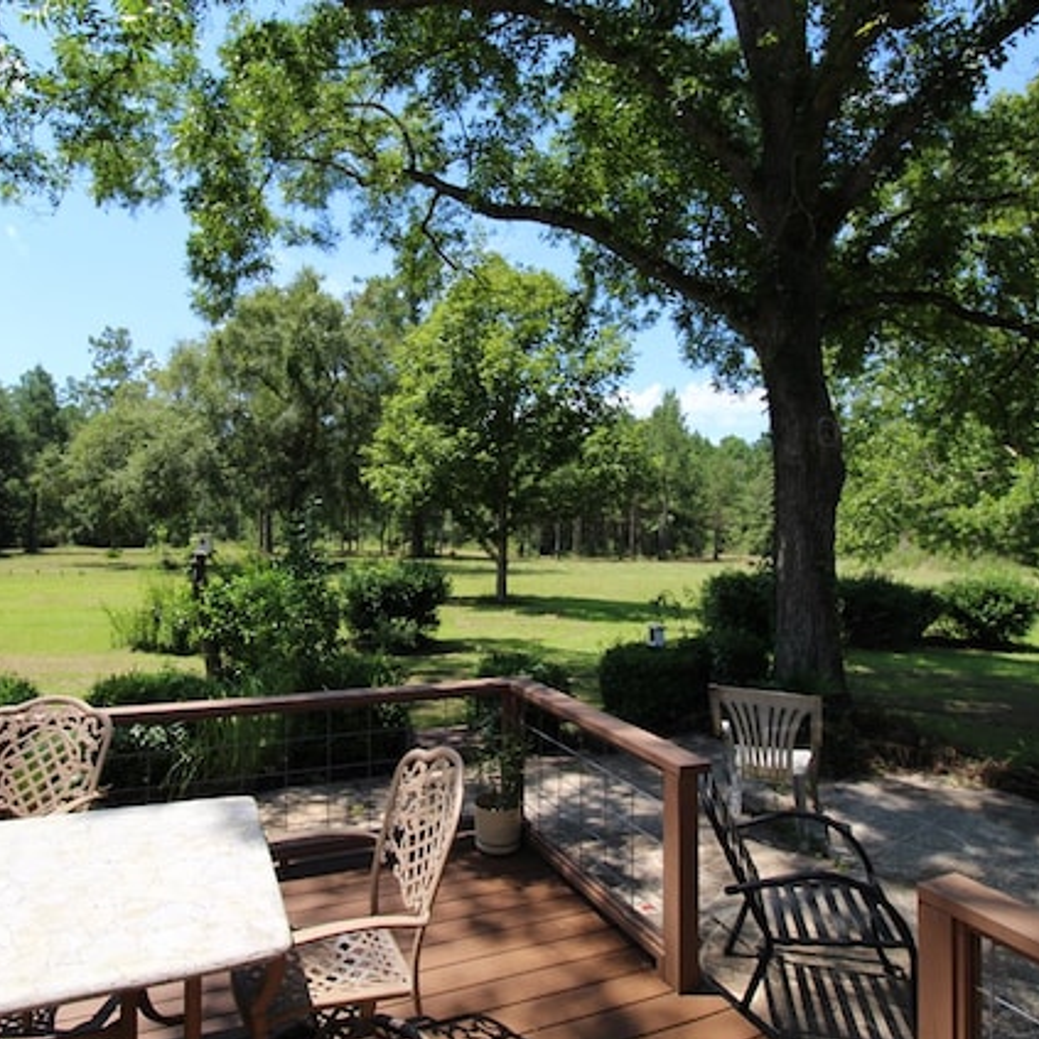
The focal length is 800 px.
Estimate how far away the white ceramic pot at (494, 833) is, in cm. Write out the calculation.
Edge pixels: (497, 807), (497, 856)
Physical size ≈ 25.7 cm
Size in pixels = 856 - 807 = 49 px
Distance = focal length * physical size / size in pixels = 800 * 25.7 / 49 = 419.6 cm
